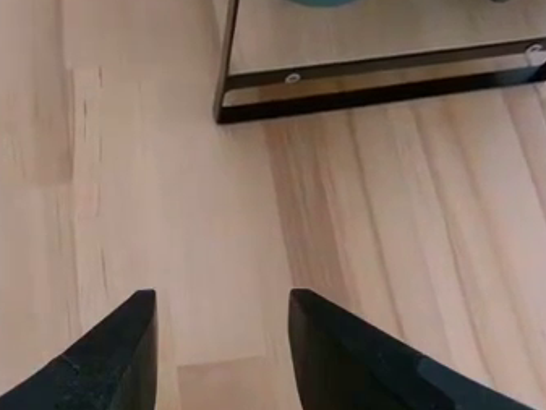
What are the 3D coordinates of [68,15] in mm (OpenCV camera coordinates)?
(-127, -119, 314)

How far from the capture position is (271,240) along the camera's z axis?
28.7cm

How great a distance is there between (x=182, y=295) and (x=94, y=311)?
0.151 ft

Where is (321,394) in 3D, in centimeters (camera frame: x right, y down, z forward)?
(0.8, 3.2, 9.0)

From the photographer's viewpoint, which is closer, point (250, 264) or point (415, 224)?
point (250, 264)

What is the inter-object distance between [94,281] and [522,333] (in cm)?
22.3

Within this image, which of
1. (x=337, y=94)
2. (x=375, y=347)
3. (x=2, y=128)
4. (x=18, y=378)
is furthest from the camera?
(x=337, y=94)

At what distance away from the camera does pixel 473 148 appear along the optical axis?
32.6 centimetres

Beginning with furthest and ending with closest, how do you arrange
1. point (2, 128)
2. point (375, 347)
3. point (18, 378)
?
point (2, 128) → point (18, 378) → point (375, 347)

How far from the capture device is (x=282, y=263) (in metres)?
0.28

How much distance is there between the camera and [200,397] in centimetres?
25.4

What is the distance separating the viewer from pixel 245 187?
29.5cm

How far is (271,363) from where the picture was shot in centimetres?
26.6

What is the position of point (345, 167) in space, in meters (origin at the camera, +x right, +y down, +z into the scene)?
(0.040, -0.021, 0.309)

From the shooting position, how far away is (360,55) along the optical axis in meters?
0.28

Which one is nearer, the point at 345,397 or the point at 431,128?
the point at 345,397

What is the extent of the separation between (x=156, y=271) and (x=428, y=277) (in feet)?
0.47

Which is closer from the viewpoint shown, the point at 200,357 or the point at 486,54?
the point at 200,357

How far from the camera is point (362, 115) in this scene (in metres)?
0.32

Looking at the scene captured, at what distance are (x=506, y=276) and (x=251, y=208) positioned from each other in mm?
140

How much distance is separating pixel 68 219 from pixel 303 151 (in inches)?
5.41

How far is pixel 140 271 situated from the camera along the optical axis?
269 mm
